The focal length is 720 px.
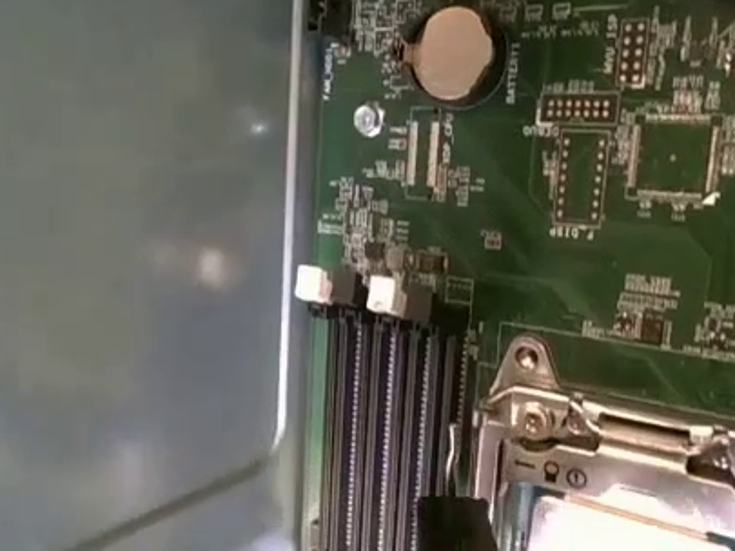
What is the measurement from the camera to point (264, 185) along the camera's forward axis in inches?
7.00

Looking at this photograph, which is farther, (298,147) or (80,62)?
(298,147)

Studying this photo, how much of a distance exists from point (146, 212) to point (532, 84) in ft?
0.282

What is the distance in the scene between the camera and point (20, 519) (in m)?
0.132

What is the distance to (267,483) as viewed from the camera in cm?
19.2

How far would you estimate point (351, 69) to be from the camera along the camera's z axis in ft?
0.588

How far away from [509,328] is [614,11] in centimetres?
7.0

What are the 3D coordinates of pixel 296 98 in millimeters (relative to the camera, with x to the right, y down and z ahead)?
(-18, -44, 183)

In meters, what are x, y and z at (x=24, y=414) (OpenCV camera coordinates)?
(-0.062, 0.025, 0.131)

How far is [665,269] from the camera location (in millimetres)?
143

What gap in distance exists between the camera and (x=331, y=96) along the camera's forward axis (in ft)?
0.602

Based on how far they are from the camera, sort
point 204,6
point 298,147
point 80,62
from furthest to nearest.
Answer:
1. point 298,147
2. point 204,6
3. point 80,62

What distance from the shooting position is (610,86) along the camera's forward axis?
5.73 inches

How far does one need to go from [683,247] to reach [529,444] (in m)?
0.053

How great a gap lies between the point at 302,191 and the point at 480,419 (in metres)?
0.073

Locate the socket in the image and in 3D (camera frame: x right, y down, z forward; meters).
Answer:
[641,484], at (0.056, 0.043, 0.141)

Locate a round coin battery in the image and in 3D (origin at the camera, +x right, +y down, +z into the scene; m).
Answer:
[454, 51], at (0.019, -0.049, 0.158)

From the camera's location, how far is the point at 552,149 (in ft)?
0.503

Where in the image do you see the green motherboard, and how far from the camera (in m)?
[686,247], 0.140 m
